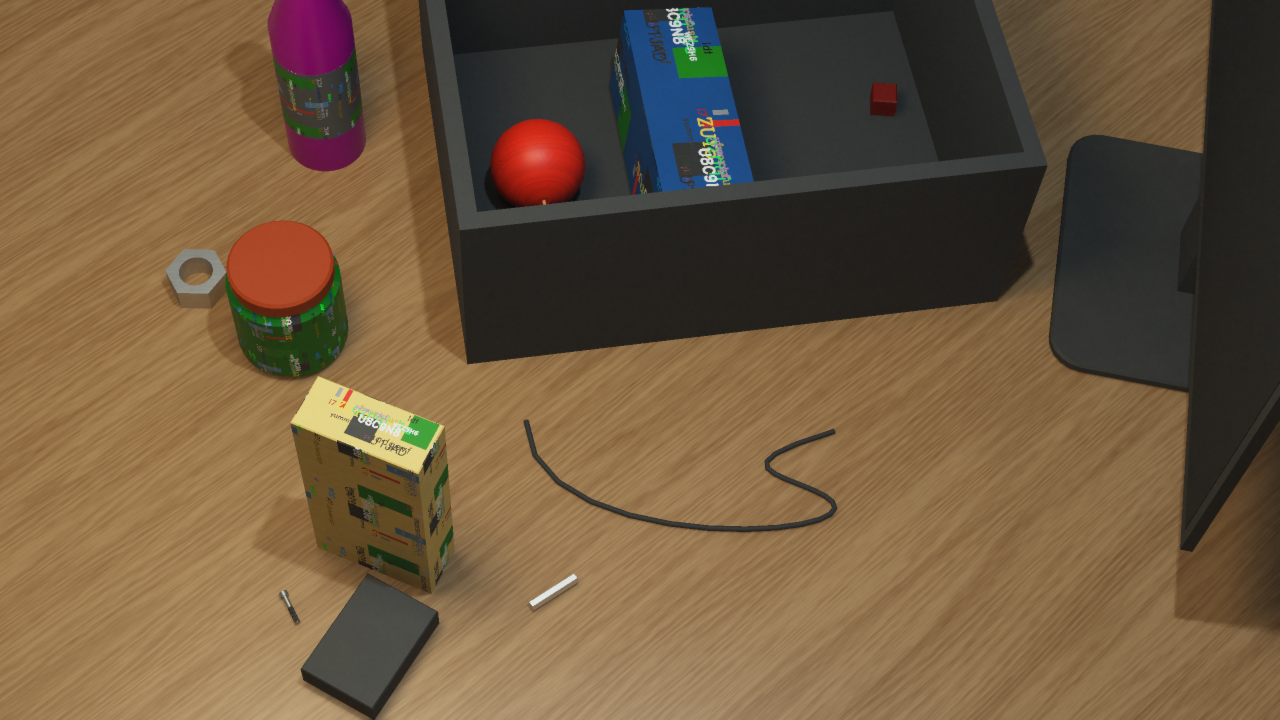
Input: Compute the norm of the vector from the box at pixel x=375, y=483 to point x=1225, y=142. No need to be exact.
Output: 2 feet
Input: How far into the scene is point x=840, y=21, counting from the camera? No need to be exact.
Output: 5 feet
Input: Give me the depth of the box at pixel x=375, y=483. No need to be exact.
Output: 4 feet
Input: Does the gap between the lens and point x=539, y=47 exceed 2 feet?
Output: yes
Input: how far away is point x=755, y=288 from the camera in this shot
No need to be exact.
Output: 5 feet
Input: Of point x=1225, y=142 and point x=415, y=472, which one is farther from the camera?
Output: point x=1225, y=142
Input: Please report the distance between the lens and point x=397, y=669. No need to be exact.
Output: 4 feet
